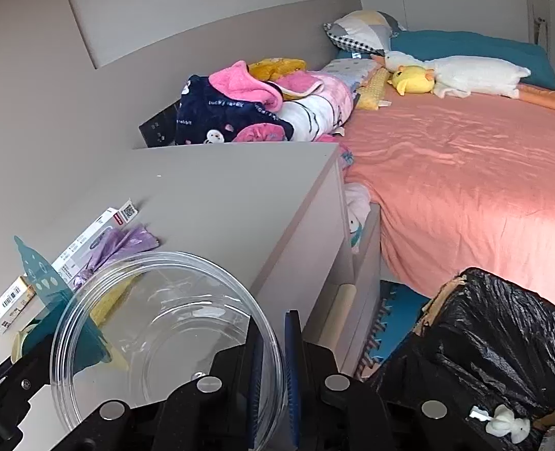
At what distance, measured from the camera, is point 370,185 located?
0.827m

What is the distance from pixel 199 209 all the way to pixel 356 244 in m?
0.400

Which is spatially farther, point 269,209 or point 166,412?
point 269,209

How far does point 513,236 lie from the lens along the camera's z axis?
0.658 meters

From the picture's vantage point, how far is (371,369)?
89.2cm

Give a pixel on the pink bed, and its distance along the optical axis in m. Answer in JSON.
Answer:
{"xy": [504, 187], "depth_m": 0.703}

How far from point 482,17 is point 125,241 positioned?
304.5 centimetres

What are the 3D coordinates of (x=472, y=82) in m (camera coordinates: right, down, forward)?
(0.910, -0.682, 1.155)

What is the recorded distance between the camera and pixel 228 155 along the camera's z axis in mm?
499

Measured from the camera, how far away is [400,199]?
31.15 inches

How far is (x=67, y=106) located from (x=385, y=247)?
0.897m

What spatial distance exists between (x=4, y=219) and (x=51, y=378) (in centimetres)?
52.0

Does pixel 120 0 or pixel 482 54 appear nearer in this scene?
pixel 120 0

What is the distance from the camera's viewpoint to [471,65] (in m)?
1.143

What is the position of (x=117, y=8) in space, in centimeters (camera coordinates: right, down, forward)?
(-37.4, -52.1, 54.2)

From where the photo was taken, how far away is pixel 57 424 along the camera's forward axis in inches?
7.73

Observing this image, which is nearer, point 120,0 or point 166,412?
point 166,412

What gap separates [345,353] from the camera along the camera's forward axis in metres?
0.676
